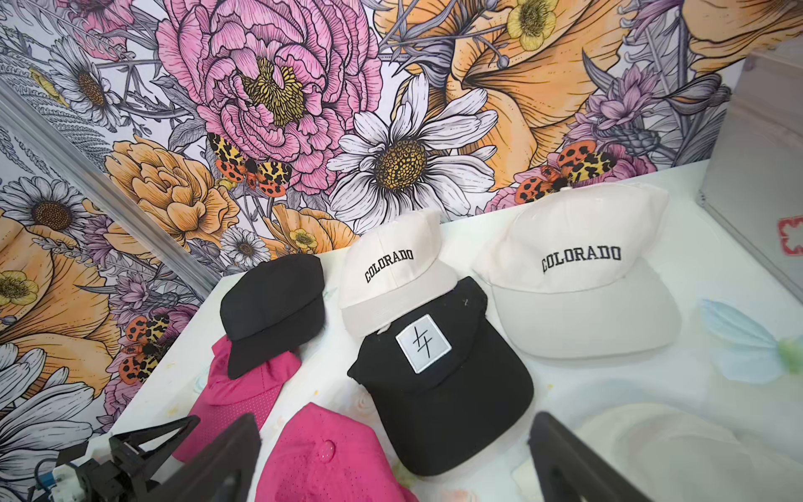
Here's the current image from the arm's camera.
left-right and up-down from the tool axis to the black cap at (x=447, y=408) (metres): 0.05 to the right; 0.17 down
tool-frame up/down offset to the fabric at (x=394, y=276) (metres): 0.12 down
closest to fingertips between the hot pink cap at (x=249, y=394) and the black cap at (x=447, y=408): black cap
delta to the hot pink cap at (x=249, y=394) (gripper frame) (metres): 0.22 to the left; 0.26 down; 0.23 forward
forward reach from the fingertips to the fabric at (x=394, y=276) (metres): 0.31
